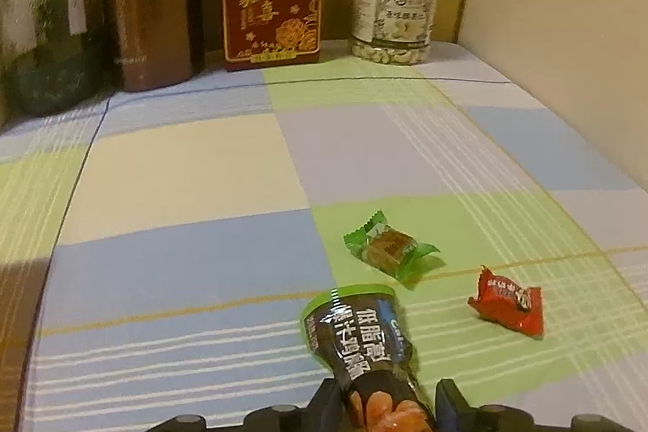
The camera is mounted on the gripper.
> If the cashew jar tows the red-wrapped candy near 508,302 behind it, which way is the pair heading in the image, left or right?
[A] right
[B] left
B
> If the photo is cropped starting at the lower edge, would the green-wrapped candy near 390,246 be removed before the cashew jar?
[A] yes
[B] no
A
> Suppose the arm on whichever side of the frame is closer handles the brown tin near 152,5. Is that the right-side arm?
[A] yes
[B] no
B
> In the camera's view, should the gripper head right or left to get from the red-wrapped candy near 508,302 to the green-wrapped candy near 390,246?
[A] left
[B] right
A
